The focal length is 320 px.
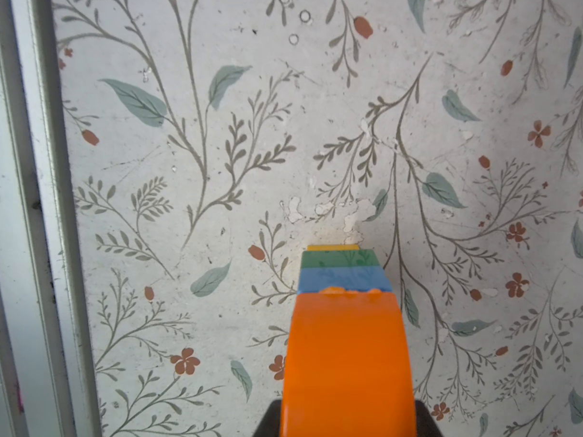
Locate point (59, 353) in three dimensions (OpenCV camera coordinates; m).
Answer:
(-0.144, 0.082, 0.230)

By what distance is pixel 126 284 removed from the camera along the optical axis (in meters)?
0.22

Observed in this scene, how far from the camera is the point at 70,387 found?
9.18 inches

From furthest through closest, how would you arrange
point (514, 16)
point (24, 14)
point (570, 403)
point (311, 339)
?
point (570, 403) → point (24, 14) → point (514, 16) → point (311, 339)

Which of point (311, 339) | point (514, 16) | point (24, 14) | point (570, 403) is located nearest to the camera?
point (311, 339)

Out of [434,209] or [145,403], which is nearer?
[434,209]

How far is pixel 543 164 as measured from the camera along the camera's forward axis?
0.18m

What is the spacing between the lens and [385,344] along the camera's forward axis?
0.08 meters

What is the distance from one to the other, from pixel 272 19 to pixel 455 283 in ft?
0.60

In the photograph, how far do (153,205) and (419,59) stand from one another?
17.0cm

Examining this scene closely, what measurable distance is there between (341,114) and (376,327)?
5.07 inches

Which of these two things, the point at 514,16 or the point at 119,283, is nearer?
the point at 514,16

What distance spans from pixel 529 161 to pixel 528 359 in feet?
0.45

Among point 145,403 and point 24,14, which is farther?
point 145,403

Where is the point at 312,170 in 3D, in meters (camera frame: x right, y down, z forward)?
(0.014, -0.026, 0.192)

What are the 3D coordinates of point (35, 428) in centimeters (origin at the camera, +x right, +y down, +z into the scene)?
(-16.8, 13.3, 24.2)

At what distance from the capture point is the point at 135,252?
0.692ft

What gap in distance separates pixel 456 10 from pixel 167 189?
18.6 centimetres

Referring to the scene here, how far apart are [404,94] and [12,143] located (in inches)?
8.40

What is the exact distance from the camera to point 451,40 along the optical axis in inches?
6.71

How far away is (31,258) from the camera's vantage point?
8.49 inches

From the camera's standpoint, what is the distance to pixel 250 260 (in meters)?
0.21

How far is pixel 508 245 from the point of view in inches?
7.50
